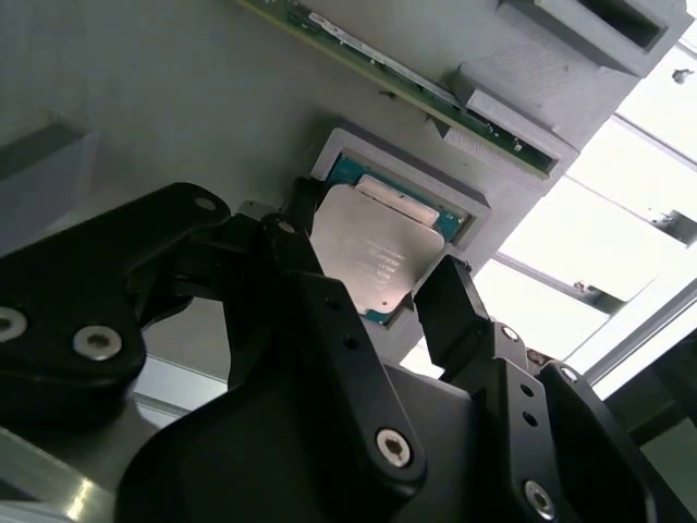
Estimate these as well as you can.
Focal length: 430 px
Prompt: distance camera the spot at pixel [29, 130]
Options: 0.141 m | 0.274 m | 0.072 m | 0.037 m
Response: 0.141 m

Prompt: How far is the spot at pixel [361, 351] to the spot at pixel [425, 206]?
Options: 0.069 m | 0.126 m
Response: 0.069 m

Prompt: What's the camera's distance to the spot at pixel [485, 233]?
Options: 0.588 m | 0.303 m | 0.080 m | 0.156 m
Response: 0.156 m

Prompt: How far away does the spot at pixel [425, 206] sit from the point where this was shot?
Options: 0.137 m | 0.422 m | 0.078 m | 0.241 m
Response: 0.137 m

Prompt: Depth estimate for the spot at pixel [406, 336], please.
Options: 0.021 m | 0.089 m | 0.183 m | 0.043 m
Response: 0.183 m

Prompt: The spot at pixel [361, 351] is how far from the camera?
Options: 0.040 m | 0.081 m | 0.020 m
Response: 0.081 m

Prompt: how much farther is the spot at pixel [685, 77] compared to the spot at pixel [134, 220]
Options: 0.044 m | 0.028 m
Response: 0.044 m

